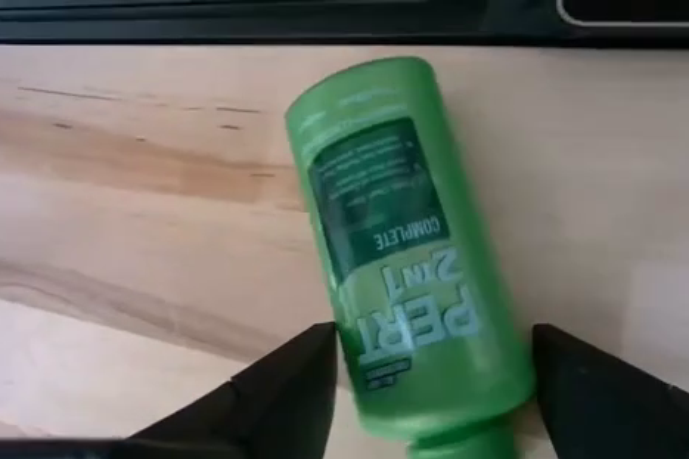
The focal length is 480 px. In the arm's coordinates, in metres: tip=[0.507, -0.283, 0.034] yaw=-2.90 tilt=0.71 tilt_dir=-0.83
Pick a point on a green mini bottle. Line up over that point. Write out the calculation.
Green mini bottle: pixel (403, 253)
Where the gripper would land: (442, 353)
Gap right in the picture: about 0.001 m
Gap up in the picture: about 0.016 m
Picture right, in the arm's axes = (cos(yaw), sin(yaw)) = (cos(-2.90), sin(-2.90)) = (-0.971, -0.239)
Picture up, in the arm's axes = (-sin(yaw), cos(yaw)) = (0.239, -0.971)
Move = gap right * picture right + gap up * picture up = 0.001 * (-0.971, -0.239) + 0.016 * (0.239, -0.971) = (0.003, -0.016) m
Goal = tip + move = (0.507, -0.283) + (0.003, -0.016) = (0.510, -0.299) m
Distance to move = sqrt(0.003^2 + (-0.016)^2) = 0.016 m
Already lined up (within 0.02 m)? 0.016 < 0.02, so yes
